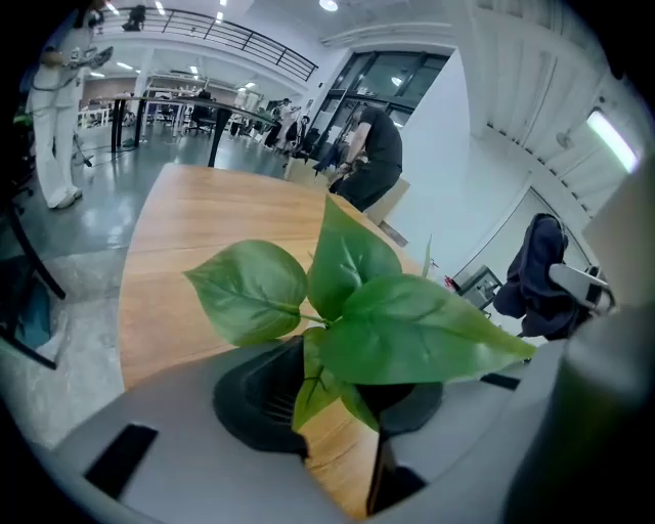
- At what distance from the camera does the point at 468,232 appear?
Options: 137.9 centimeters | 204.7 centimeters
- 204.7 centimeters
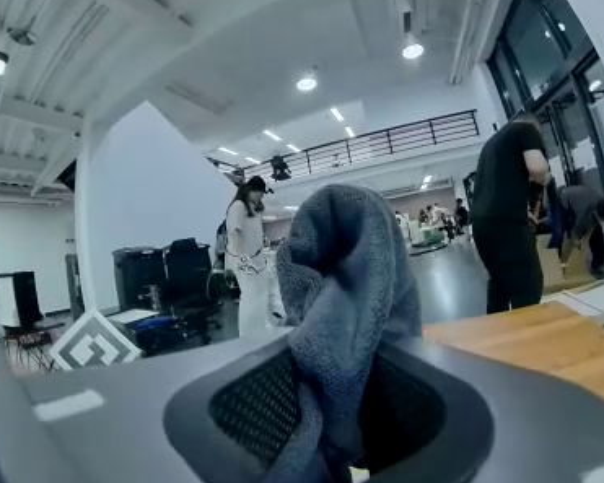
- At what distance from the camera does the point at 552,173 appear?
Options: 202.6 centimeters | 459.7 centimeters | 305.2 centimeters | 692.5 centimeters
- 305.2 centimeters
